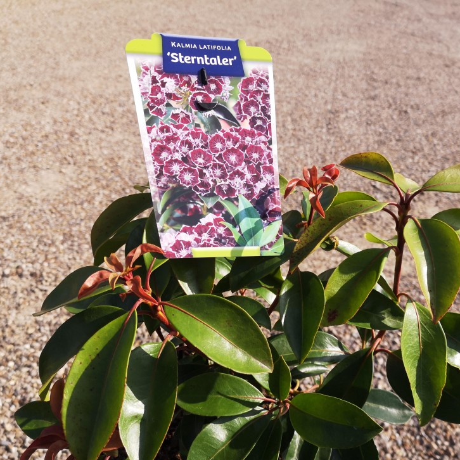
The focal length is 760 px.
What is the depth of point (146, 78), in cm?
46.3
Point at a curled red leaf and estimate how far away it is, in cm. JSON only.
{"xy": [93, 282], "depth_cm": 42.6}
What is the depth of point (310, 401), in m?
0.488
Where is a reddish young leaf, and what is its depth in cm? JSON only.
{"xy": [52, 455], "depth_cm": 46.2}
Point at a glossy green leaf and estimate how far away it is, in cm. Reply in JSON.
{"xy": [97, 389], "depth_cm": 42.1}
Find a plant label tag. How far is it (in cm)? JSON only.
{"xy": [208, 144], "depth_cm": 47.6}
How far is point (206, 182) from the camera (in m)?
0.477
